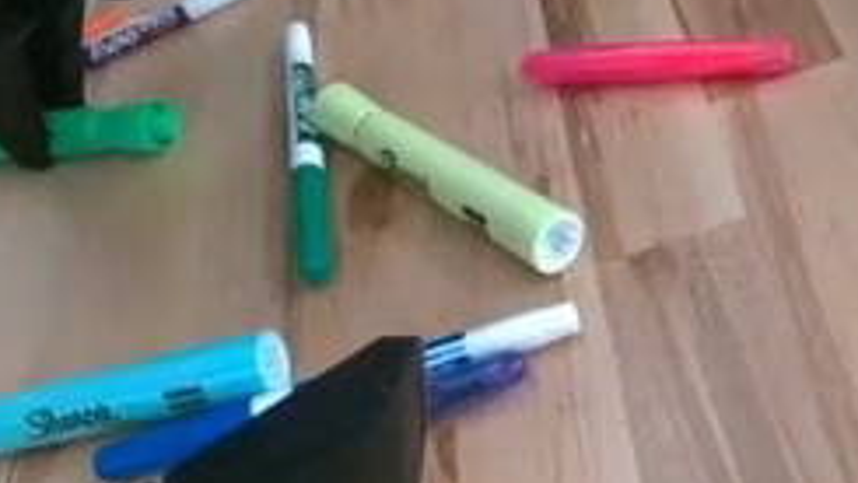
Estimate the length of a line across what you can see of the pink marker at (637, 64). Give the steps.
Real size ≈ 9.0 cm
Endpoints: (523, 69), (799, 57)
Size in the image = √((799 − 523)² + (69 − 57)²) = 276 px
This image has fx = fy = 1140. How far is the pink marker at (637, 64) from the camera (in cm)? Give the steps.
Distance = focal length × real size / size in the image = 1140 × 9.0 / 276 = 37.2 cm
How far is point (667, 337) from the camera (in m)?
0.291
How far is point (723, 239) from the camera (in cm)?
30.9
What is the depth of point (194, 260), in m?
0.368
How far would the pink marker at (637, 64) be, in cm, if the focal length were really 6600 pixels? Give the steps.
Distance = focal length × real size / size in the image = 6600 × 9.0 / 276 = 215.2 cm
